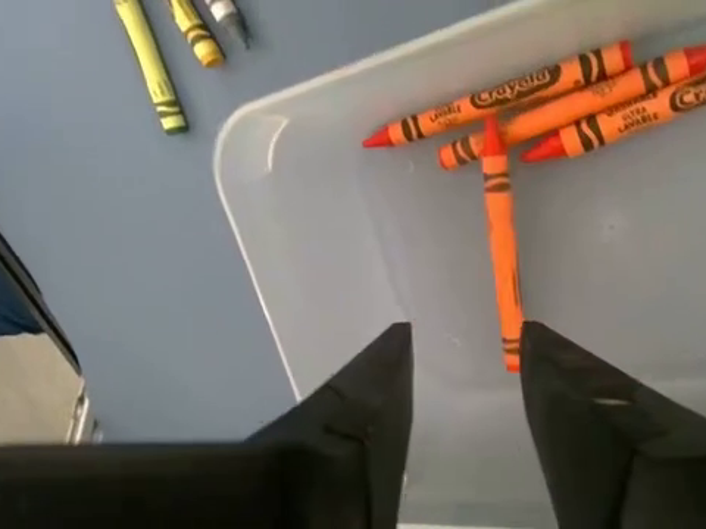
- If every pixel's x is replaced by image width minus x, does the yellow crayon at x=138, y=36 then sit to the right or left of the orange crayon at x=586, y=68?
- Right.
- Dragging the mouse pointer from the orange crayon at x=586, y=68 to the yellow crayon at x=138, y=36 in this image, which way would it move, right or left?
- Left.
